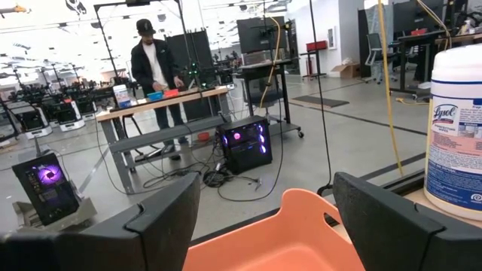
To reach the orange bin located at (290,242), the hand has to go right.
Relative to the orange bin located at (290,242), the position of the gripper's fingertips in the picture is higher.
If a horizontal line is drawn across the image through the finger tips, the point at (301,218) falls below it.
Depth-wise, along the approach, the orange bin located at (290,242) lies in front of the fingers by 15.3 centimetres.
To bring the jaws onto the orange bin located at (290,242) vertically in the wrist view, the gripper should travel 17.8 centimetres down.
